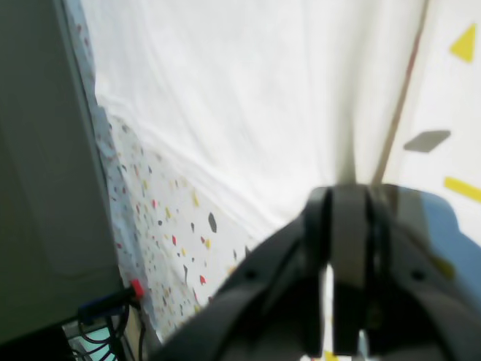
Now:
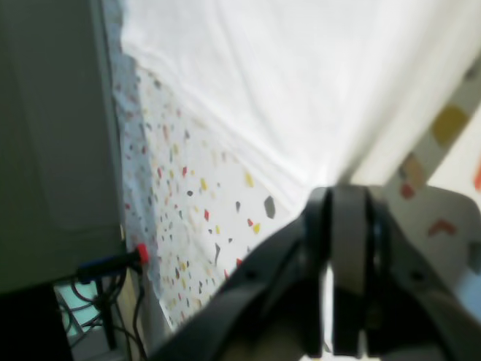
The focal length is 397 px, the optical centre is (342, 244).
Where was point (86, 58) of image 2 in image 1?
[69, 113]
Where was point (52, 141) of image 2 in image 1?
[45, 193]
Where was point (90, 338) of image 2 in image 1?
out of view
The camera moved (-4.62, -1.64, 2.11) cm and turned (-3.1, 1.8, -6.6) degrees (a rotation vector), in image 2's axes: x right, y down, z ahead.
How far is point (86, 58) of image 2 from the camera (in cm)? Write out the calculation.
In image 1: (69, 113)
Lens distortion: small
Corrected for the turn = (69, 113) rotated by (3.1, -1.8, 6.6) degrees = (63, 53)
Parallax in x = 63 - 86 = -23 px
Pixels from centre = 63 - 342 = -279 px
Depth = (focal length · move right - pixels from centre · move ahead) / parallax = (397 · (-4.62) - (-279) · 2.11) / (-23) = (-1834.14 - (-588.69)) / (-23) = -1245.45 / (-23) = 54.1 cm
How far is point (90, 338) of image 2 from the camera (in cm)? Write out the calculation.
In image 1: out of view, so can't triangulate
Depth ≈ 117.6 cm
